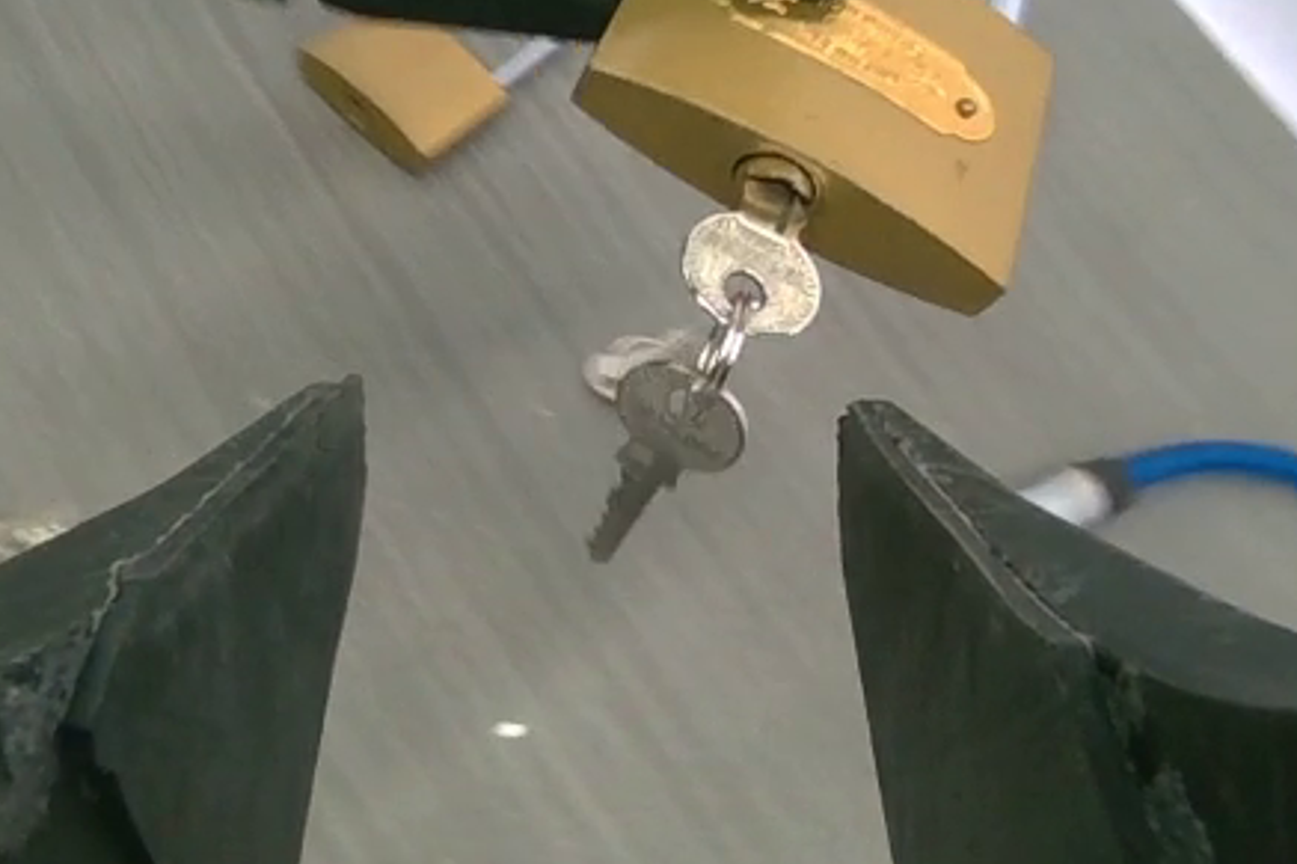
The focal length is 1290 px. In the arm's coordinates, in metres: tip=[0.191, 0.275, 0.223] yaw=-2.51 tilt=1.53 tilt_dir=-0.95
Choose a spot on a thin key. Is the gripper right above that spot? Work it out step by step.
Thin key: pixel (740, 253)
Where the gripper would land: (288, 831)
Offset right in the picture ~ 0.021 m
Offset up in the picture ~ 0.030 m
Picture right, in the arm's axes = (cos(yaw), sin(yaw)) = (cos(-2.51), sin(-2.51)) = (-0.807, -0.590)
Picture up, in the arm's axes = (-sin(yaw), cos(yaw)) = (0.590, -0.807)
Move = offset right * picture right + offset up * picture up = 0.021 * (-0.807, -0.590) + 0.030 * (0.590, -0.807) = (0.001, -0.037) m
New position = tip + move = (0.191, 0.275) + (0.001, -0.037) = (0.192, 0.238) m
Distance to move = sqrt(0.001**2 + (-0.037)**2) = 0.037 m
Lined up (within 0.02 m)? 0.037 >= 0.02, so no
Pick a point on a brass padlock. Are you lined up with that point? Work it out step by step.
Brass padlock: pixel (399, 75)
Where the gripper would land: (288, 831)
Offset right in the picture ~ -0.003 m
Offset up in the picture ~ 0.231 m
Picture right, in the arm's axes = (cos(yaw), sin(yaw)) = (cos(-2.51), sin(-2.51)) = (-0.807, -0.590)
Picture up, in the arm's axes = (-sin(yaw), cos(yaw)) = (0.590, -0.807)
Move = offset right * picture right + offset up * picture up = -0.003 * (-0.807, -0.590) + 0.231 * (0.590, -0.807) = (0.139, -0.185) m
New position = tip + move = (0.191, 0.275) + (0.139, -0.185) = (0.330, 0.090) m
Distance to move = sqrt(0.139**2 + (-0.185)**2) = 0.231 m
Lined up (within 0.02 m)? 0.231 >= 0.02, so no
